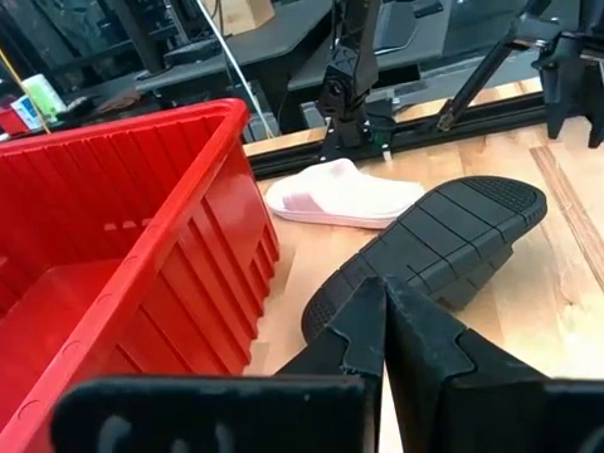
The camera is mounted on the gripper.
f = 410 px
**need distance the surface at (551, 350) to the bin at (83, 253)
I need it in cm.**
65.8 centimetres

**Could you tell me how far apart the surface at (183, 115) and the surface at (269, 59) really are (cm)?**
52.4 centimetres

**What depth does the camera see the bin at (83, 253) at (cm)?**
67.2 centimetres

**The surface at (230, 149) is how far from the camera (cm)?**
41.7 centimetres

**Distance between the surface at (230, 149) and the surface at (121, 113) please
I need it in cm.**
189.2 centimetres

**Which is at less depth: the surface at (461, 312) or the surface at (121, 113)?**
The surface at (461, 312)

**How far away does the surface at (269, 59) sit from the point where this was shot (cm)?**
95.4 centimetres

